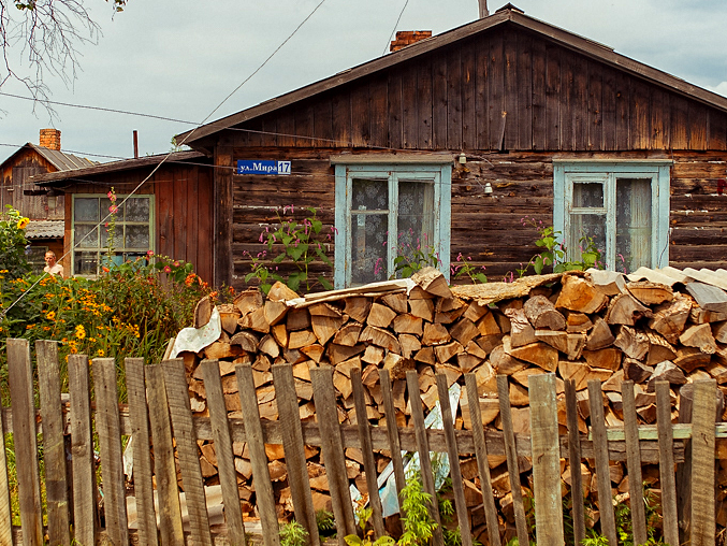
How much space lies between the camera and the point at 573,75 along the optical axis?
900 centimetres

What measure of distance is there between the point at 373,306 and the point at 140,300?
155 inches

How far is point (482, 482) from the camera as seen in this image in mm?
3091

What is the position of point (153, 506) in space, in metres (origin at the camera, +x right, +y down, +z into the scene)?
(-1.01, 1.11, 3.20)

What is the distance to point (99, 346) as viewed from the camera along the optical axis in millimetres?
6525

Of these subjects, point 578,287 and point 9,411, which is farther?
point 578,287

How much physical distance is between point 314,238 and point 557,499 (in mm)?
6269

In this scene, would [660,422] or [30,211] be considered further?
[30,211]

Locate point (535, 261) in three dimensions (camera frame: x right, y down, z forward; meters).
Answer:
(2.25, -0.16, 8.61)

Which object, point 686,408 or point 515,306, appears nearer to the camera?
point 686,408

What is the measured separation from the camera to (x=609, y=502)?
3.04 metres

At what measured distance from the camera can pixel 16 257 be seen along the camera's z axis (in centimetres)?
773

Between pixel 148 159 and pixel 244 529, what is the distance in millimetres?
8345

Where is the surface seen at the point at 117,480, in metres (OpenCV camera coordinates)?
(-1.17, 0.98, 3.17)

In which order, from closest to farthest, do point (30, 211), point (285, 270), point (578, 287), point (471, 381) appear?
point (471, 381), point (578, 287), point (285, 270), point (30, 211)

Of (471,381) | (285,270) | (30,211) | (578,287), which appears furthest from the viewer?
(30,211)

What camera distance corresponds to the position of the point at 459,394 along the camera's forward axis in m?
3.77

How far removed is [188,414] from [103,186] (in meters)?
8.73

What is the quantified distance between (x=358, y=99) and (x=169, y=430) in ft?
21.5

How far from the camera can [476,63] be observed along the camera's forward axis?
901 cm

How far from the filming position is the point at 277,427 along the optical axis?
3.14 m

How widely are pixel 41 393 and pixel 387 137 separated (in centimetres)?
659

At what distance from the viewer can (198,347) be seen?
13.5 feet
